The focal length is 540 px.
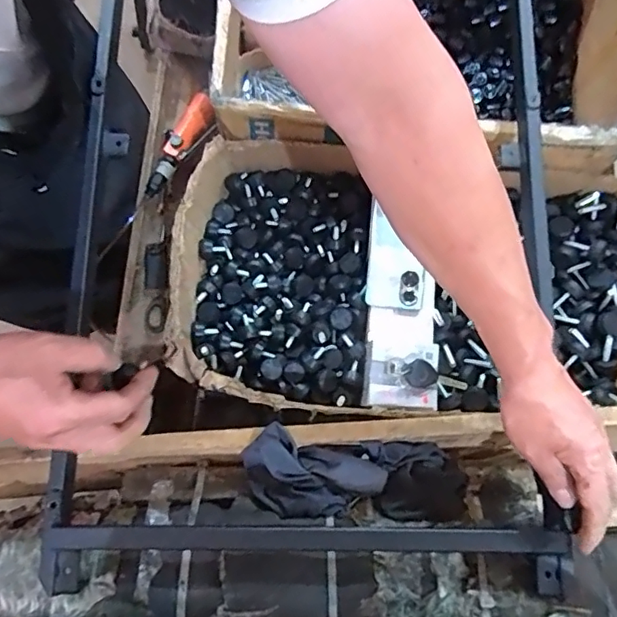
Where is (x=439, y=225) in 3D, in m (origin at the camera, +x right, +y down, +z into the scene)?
(0.099, -0.063, 0.403)

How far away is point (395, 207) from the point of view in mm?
419

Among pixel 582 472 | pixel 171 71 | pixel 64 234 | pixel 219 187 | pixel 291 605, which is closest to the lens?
pixel 582 472

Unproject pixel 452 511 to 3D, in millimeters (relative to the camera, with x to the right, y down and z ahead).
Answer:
(150, 211, 558)

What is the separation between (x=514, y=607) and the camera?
0.523 meters

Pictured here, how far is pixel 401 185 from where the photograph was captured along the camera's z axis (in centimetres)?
39.1

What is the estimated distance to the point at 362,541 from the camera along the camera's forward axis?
0.528 metres

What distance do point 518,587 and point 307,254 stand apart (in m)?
0.461

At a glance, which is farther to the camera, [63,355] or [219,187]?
[219,187]

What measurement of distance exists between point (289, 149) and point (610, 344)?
0.480 meters

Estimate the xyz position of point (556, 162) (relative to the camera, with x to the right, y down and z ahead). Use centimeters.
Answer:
(31.0, -18.2, 66.9)

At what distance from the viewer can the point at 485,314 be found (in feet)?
1.434

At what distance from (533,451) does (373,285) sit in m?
0.302

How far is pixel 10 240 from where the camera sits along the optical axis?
23.28 inches

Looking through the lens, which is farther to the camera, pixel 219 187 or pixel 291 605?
pixel 219 187

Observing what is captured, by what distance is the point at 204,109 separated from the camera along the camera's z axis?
831mm

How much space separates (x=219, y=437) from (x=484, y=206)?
354 mm

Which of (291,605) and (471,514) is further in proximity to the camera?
(471,514)

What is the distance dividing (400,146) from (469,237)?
8.9cm

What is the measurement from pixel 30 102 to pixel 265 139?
315mm

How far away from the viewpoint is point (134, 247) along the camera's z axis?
80.4cm

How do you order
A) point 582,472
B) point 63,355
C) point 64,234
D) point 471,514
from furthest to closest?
point 64,234, point 471,514, point 582,472, point 63,355

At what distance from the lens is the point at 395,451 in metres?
0.568
